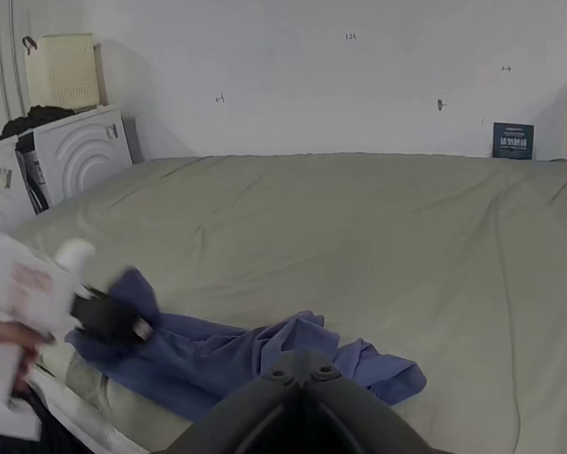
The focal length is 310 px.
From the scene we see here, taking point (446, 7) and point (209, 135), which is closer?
point (446, 7)

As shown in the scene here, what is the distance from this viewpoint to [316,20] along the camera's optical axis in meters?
1.08

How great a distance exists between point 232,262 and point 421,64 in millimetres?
1024

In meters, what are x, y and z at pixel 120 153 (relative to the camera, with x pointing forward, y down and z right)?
(1.551, -0.402, -0.903)

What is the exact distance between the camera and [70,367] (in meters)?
0.35

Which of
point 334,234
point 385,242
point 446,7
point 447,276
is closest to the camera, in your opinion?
point 447,276

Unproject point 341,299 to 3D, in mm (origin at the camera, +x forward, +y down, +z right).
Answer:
(430, 103, 81)

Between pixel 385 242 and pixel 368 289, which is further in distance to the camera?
pixel 385 242

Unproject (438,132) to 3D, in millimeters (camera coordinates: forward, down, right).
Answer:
(1100, -373, 610)

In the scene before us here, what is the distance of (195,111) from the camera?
4.867 ft

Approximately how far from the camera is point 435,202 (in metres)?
0.66

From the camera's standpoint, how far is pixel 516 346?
290 millimetres

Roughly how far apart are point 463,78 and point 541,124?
37.3 cm

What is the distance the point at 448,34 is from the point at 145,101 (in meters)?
1.55

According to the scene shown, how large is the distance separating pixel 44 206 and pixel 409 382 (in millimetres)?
1566

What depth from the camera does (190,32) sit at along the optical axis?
1.29 meters

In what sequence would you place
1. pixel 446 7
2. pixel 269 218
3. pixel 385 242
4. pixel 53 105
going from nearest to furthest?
1. pixel 385 242
2. pixel 269 218
3. pixel 446 7
4. pixel 53 105

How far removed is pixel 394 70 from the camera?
1062mm

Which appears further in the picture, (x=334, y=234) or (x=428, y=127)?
(x=428, y=127)

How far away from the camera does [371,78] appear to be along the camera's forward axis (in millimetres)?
1111

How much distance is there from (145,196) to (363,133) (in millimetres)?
875

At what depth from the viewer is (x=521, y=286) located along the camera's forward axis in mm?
372

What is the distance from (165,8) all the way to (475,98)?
151.3cm
